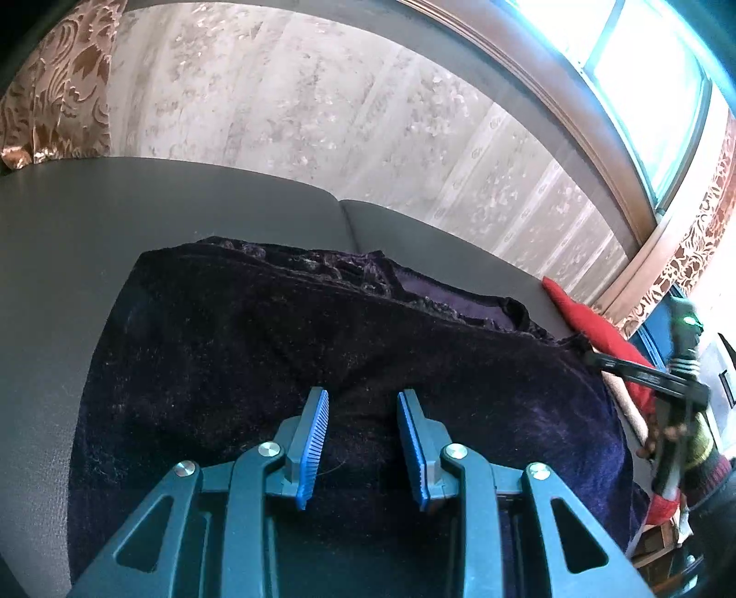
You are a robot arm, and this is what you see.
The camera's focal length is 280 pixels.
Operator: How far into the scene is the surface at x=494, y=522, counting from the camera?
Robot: 4.8 centimeters
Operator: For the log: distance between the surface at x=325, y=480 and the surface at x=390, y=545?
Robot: 3.6 centimeters
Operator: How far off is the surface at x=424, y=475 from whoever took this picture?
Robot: 7.1 centimeters
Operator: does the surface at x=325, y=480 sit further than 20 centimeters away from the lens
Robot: No
